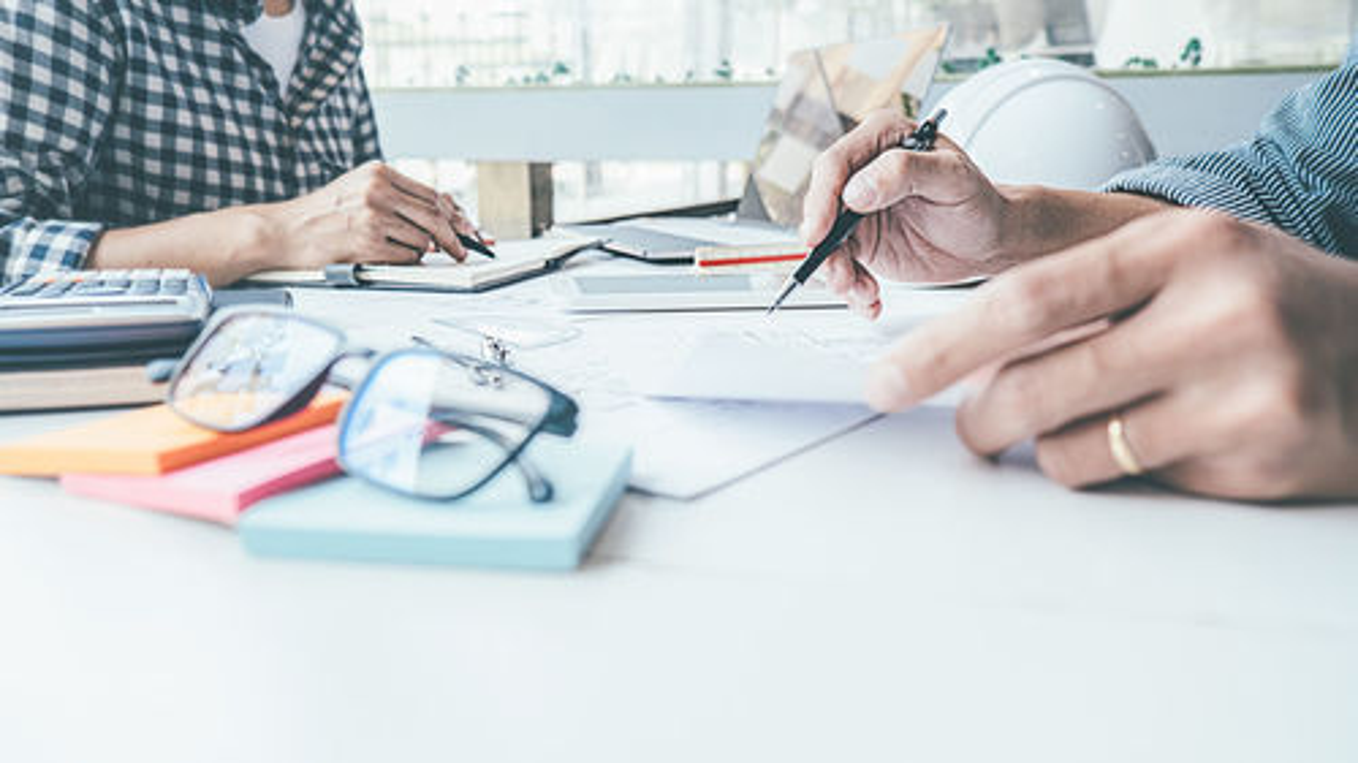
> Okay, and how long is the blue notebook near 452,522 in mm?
123
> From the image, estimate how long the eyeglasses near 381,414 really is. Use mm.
143
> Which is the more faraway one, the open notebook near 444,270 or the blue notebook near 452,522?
open notebook
